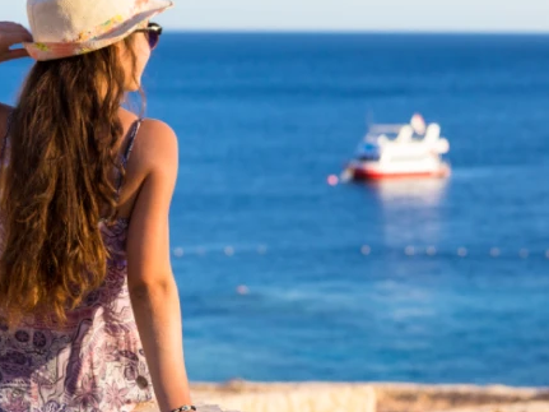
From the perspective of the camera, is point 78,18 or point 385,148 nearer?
point 78,18

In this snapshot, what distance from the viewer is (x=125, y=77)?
2.89 metres

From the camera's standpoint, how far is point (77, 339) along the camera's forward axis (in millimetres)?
3065

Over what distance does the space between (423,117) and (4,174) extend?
70.5 meters

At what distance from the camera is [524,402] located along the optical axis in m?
9.45

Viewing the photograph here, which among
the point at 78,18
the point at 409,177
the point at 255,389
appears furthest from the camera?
the point at 409,177

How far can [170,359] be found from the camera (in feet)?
9.62

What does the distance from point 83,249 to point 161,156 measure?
30 centimetres

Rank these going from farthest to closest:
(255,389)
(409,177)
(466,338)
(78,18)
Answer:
(409,177) > (466,338) > (255,389) > (78,18)

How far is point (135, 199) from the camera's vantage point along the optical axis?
2.92m

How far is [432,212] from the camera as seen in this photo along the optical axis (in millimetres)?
36159

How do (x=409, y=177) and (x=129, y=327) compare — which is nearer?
(x=129, y=327)

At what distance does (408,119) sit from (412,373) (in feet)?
185

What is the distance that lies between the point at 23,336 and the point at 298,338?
56.2 ft

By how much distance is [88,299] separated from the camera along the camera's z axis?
3037mm

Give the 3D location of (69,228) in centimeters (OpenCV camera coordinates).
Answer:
(-50, 6, 282)

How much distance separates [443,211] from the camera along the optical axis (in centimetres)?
3626

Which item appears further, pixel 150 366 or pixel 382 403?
pixel 382 403

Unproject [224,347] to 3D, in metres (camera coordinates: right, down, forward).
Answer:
(-0.84, 2.38, 19.35)

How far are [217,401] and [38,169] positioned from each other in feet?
16.7

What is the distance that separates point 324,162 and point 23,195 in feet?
153

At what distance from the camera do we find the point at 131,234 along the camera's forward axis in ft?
9.53

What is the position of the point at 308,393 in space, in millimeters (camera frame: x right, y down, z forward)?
(245, 1336, 8220)
